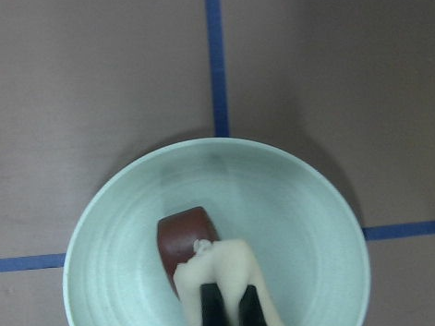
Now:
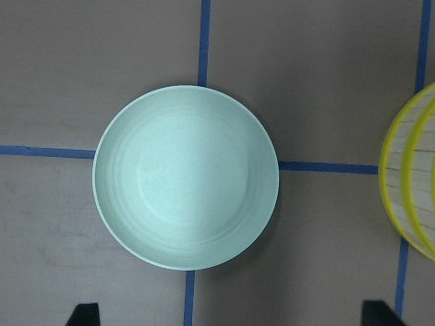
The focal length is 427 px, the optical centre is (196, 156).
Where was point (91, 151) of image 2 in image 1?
[61, 256]
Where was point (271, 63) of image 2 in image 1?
[331, 74]
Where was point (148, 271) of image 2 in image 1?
out of view
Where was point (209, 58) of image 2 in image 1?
[226, 81]
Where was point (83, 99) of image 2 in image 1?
[32, 176]
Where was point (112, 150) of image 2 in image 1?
[92, 255]
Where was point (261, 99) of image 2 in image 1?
[321, 135]
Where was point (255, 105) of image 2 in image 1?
[311, 147]
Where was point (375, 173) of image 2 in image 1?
out of view
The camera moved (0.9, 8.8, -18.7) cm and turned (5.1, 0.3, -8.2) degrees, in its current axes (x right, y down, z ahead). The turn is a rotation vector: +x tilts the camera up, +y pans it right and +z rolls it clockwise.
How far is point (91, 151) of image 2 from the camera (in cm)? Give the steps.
Match in image 1: (61, 256)
Lens distortion: small
Corrected for the turn = (61, 256) rotated by (-5.1, -0.3, 8.2) degrees = (39, 276)
Shift in y = 276 − 151 = 125 px
Pixels from centre = 276 − 156 = 120 px
Depth = (focal length × move down − pixels from centre × move ahead) ÷ shift = (427 × 8.8 − 120 × (-18.7)) ÷ 125 = (3757.6 − (-2244)) ÷ 125 = 6001.6 ÷ 125 = 48.0 cm
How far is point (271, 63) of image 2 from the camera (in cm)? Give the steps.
Match in image 1: (331, 74)
Lens distortion: small
Corrected for the turn = (331, 74) rotated by (-5.1, -0.3, 8.2) degrees = (335, 132)
Shift in y = 132 − 63 = 69 px
Pixels from centre = 132 − 156 = -24 px
Depth = (focal length × move down − pixels from centre × move ahead) ÷ shift = (427 × 8.8 − (-24) × (-18.7)) ÷ 69 = (3757.6 − 448.8) ÷ 69 = 3308.8 ÷ 69 = 48.0 cm
